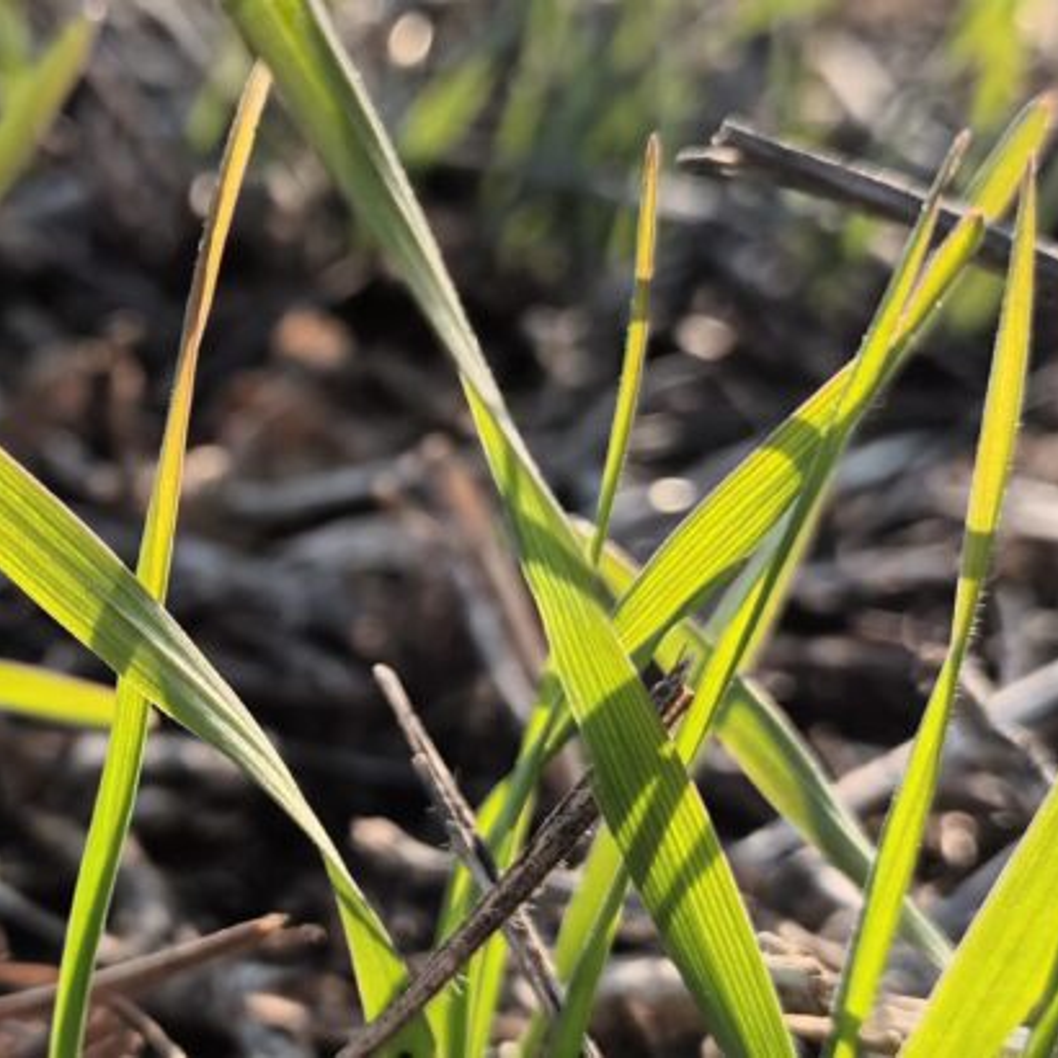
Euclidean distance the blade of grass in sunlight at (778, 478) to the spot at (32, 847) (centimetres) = 14.9
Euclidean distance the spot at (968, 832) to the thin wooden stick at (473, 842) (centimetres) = 11.1
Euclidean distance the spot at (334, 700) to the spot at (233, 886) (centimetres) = 4.9
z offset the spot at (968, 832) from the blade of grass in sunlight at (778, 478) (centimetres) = 10.0
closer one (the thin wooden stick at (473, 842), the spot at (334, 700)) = thin wooden stick at (473, 842)
